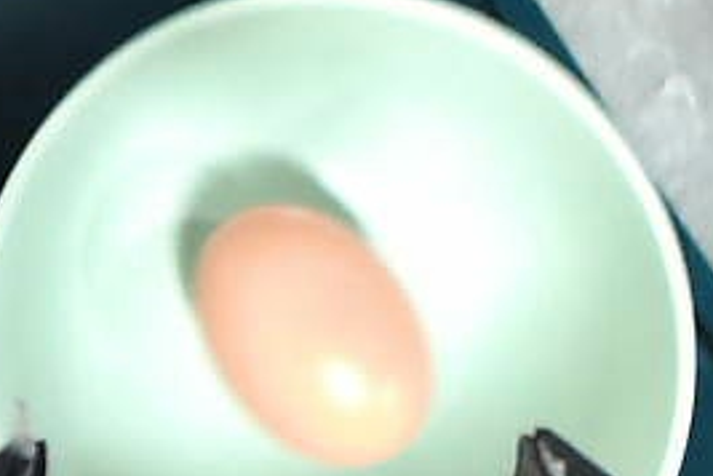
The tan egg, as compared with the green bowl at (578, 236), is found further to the left in the image.
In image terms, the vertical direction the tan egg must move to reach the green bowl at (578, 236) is up.
